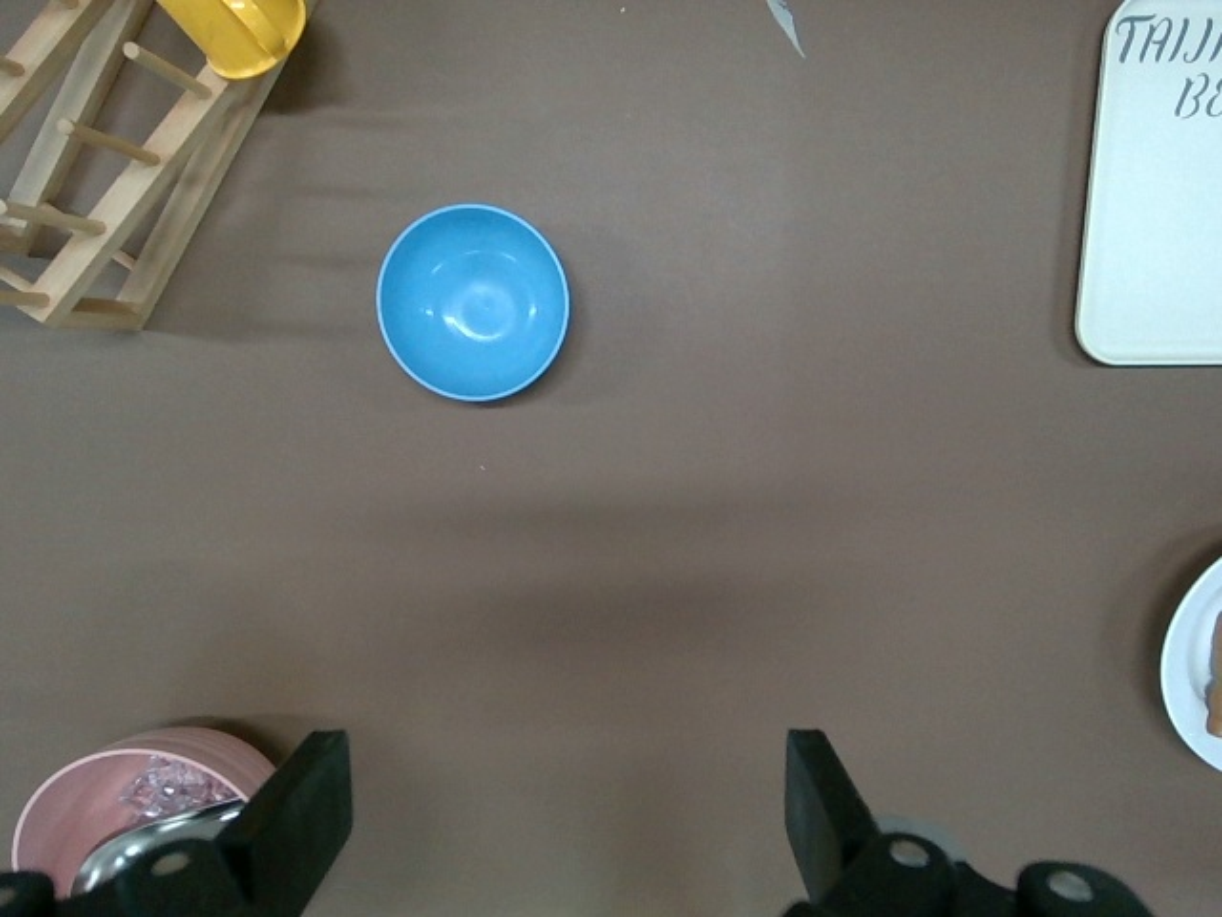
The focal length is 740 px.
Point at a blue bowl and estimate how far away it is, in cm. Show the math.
Pixel: (472, 291)
Endpoints: (472, 205), (472, 400)
Size in the image = 400 - 205 = 195 px
Physical size: about 13.4 cm
Depth = focal length * physical size / size in the image = 740 * 13.4 / 195 = 50.9 cm
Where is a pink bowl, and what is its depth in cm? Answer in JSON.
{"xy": [73, 810], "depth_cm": 57.8}
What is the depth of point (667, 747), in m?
0.622
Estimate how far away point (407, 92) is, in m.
0.538
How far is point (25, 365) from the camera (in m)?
0.573
